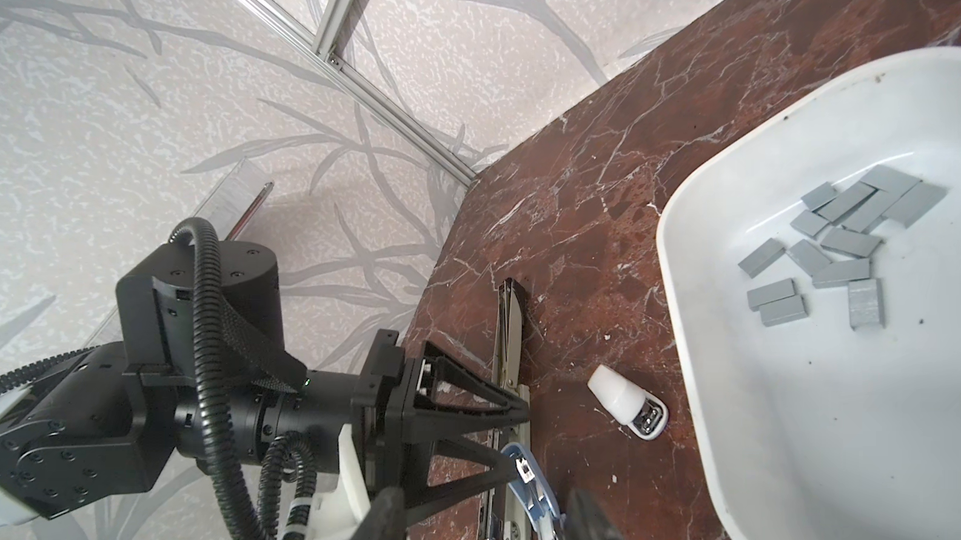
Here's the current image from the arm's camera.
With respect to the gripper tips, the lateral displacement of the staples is 22.1 cm to the right.
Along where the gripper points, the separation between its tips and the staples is 16.5 cm.
